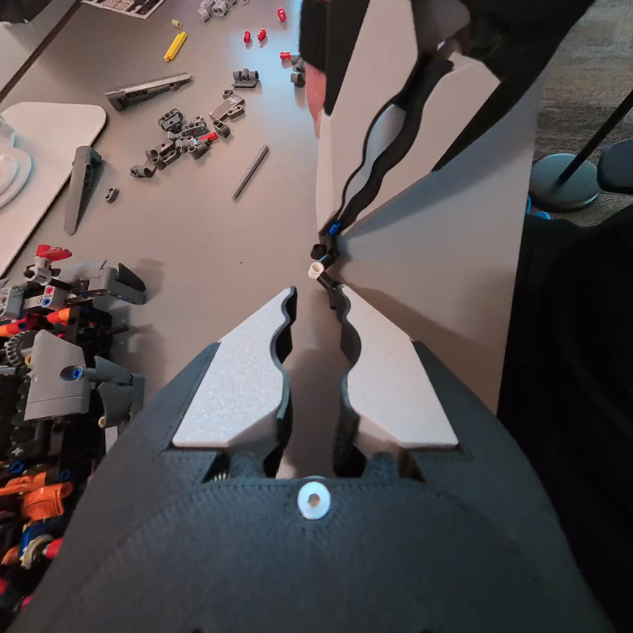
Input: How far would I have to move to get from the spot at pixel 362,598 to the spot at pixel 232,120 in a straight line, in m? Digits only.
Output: 0.31
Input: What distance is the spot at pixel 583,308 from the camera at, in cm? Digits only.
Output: 20
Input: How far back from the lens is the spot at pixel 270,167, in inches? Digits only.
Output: 9
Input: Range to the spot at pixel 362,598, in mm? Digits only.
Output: 39
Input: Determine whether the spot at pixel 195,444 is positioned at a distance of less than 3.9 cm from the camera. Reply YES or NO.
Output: NO
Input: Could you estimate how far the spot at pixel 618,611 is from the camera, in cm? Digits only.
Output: 19
